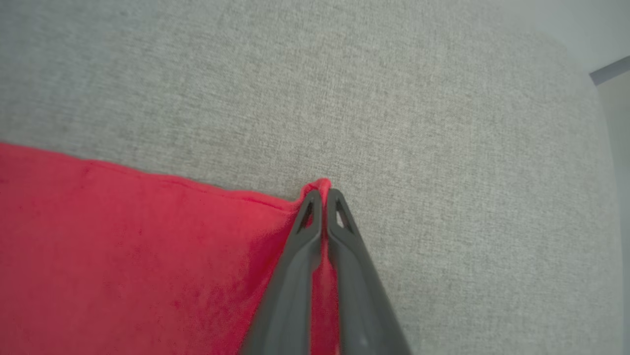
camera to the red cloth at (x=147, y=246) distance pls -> Approximately 91 millimetres.
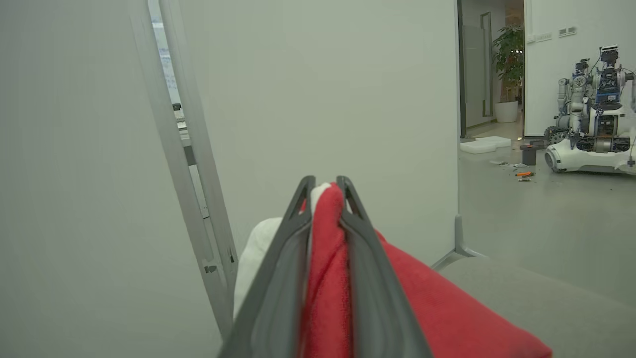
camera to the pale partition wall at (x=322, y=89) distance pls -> Approximately 653 millimetres.
